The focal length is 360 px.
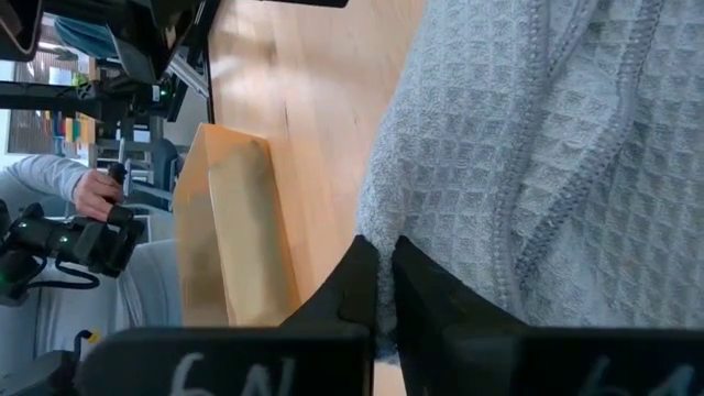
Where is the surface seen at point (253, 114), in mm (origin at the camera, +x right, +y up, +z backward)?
(-123, 106, -446)

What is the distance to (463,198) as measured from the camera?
108 mm

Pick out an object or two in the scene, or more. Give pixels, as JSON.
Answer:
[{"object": "grey towel", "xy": [528, 154]}]

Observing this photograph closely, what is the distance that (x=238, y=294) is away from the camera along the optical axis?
30.8 cm

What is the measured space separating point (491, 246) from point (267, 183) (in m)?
0.300

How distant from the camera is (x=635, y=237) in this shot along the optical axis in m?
0.110

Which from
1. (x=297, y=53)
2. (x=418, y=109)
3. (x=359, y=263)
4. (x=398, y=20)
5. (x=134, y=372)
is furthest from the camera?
(x=297, y=53)

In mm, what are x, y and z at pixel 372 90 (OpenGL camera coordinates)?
(14, 77, -254)

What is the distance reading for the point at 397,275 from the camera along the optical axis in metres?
0.088

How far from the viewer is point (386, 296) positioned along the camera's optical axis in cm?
9.2

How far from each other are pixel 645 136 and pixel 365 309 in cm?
10.7

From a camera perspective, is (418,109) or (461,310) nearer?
(461,310)

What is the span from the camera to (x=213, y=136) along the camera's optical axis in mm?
368

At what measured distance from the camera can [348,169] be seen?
0.276 metres

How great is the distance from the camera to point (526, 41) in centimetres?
10.4

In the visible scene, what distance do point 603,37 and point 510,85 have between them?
0.113 ft

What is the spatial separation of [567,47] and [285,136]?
0.969 ft

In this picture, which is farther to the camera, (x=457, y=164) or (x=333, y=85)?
(x=333, y=85)
